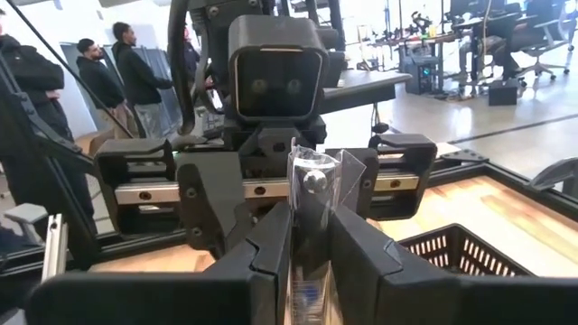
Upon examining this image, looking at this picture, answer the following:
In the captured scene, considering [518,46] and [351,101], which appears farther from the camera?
[518,46]

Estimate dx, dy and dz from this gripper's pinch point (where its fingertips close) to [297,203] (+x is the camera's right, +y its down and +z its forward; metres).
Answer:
(-0.007, -0.005, -0.012)

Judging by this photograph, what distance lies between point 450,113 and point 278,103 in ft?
12.736

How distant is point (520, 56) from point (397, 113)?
1.683 metres

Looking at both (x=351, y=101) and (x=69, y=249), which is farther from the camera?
(x=351, y=101)

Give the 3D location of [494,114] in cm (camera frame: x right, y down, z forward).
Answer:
(230.9, -55.0, 321.7)

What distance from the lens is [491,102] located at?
3.484m

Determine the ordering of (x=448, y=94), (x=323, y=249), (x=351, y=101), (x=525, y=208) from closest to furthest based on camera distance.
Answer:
(x=323, y=249)
(x=525, y=208)
(x=351, y=101)
(x=448, y=94)

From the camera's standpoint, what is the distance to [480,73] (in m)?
3.692

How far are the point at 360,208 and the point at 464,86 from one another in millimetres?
4460

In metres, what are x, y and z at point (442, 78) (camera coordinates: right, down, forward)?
(2.135, -1.167, 3.961)

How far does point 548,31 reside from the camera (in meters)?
3.519

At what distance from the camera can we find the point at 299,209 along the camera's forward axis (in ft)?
0.320

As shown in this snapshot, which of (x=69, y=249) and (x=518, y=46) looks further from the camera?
(x=518, y=46)

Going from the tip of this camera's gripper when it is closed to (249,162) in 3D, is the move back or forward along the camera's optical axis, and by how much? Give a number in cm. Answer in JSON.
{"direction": "forward", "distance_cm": 6.0}

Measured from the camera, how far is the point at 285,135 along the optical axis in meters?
0.168

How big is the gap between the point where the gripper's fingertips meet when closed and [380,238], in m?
0.037

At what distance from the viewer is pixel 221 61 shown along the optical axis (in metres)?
0.199

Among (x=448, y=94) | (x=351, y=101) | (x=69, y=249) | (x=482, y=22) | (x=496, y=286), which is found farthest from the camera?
(x=448, y=94)

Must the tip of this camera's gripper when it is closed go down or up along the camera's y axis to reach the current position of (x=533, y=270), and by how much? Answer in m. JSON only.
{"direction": "down", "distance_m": 0.101}

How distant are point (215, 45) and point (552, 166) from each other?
504 millimetres

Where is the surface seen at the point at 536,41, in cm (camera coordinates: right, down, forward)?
(304.1, -148.8, 351.9)

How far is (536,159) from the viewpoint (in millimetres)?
2237

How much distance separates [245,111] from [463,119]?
12.026 ft

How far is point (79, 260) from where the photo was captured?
49.4 cm

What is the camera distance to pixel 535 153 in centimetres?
232.4

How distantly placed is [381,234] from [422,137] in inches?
4.51
